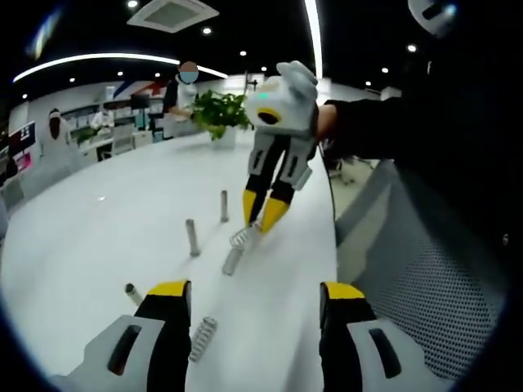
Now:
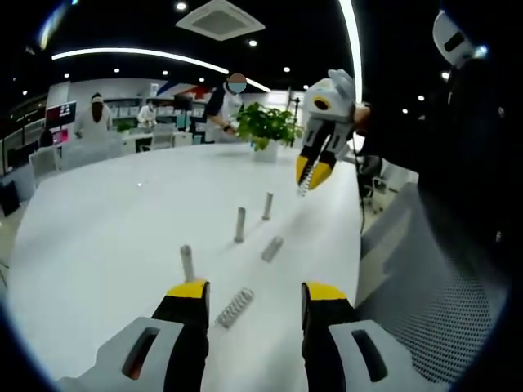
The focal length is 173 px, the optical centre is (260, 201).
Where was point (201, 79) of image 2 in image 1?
[157, 74]
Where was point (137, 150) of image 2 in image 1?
[99, 159]
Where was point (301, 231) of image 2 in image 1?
hidden
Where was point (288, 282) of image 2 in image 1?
[257, 296]
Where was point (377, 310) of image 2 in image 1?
hidden
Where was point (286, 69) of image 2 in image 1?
[242, 53]
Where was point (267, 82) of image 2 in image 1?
[224, 68]
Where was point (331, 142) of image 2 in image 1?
moved
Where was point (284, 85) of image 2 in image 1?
[241, 69]
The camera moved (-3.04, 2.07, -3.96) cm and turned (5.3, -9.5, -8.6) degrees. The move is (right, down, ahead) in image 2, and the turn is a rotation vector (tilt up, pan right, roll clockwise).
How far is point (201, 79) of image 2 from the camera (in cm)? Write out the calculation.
In image 1: (157, 74)
Lens distortion: too large to triangulate
Depth by eye ≈ 377.4 cm
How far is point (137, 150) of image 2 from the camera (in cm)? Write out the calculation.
In image 1: (99, 159)
Lens distortion: too large to triangulate
Depth by eye ≈ 222.5 cm
